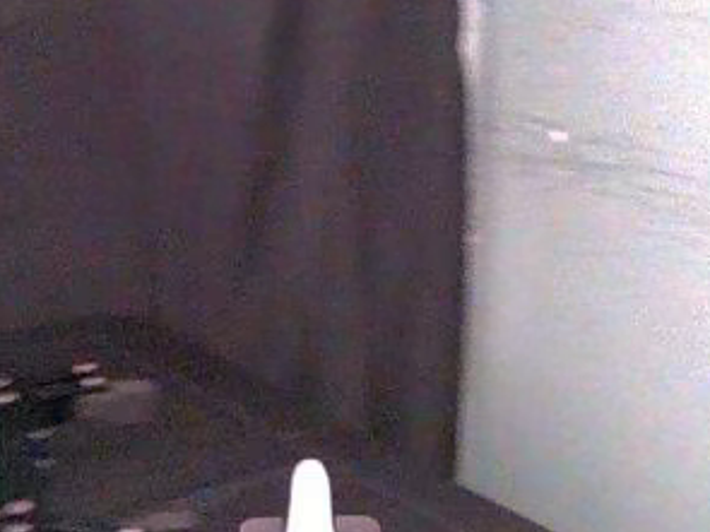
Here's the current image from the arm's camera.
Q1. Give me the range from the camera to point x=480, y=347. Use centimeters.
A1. 97

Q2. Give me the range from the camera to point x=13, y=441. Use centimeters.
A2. 38

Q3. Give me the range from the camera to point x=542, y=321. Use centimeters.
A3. 91

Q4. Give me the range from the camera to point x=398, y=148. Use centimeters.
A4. 90

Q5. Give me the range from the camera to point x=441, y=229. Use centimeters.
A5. 91

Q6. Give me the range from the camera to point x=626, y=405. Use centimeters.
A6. 87

